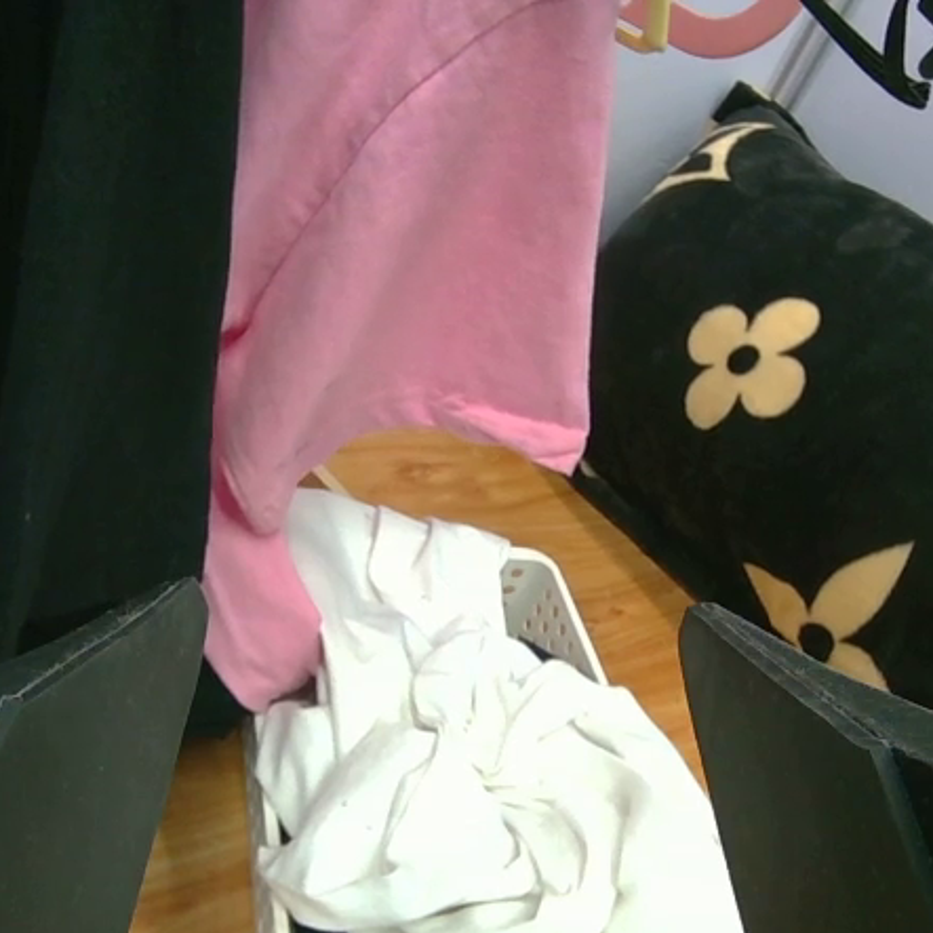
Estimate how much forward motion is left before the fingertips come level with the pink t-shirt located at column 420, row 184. 19.0 cm
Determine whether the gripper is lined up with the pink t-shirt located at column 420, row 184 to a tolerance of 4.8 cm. yes
